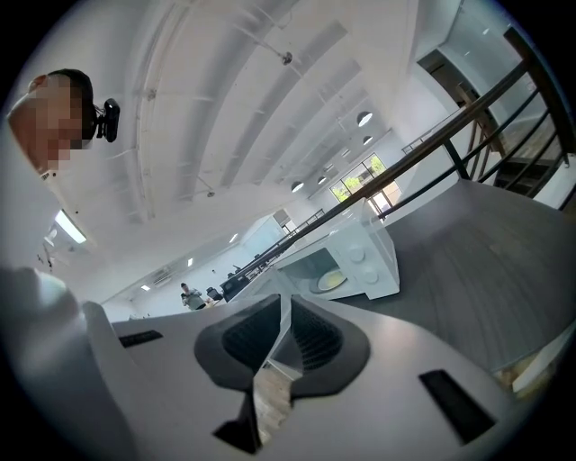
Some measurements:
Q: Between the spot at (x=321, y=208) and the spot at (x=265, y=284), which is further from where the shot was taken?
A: Looks like the spot at (x=321, y=208).
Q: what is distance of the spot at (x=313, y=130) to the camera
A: 4.32 meters, roughly.
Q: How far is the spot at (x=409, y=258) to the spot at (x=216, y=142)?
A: Around 3.92 meters, point to point.
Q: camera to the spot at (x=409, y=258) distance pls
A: Roughly 0.39 meters.
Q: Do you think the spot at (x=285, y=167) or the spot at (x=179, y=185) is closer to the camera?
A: The spot at (x=179, y=185) is closest.
